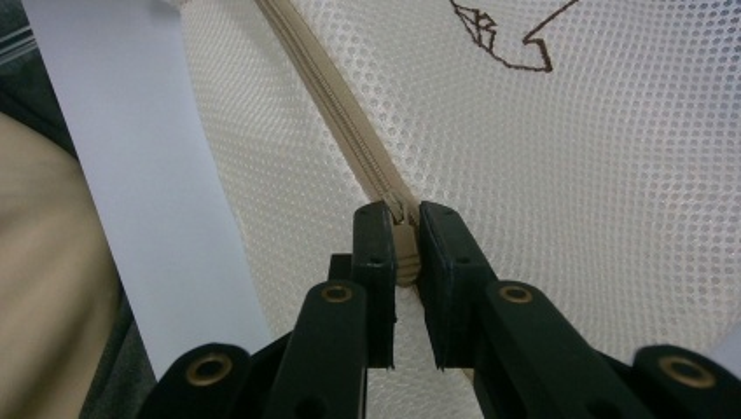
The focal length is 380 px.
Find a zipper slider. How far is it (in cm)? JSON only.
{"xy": [404, 227], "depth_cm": 9.6}
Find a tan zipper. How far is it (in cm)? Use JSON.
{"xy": [359, 142], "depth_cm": 10.5}
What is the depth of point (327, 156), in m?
0.11
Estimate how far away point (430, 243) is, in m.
0.08
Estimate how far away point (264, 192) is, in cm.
13.7
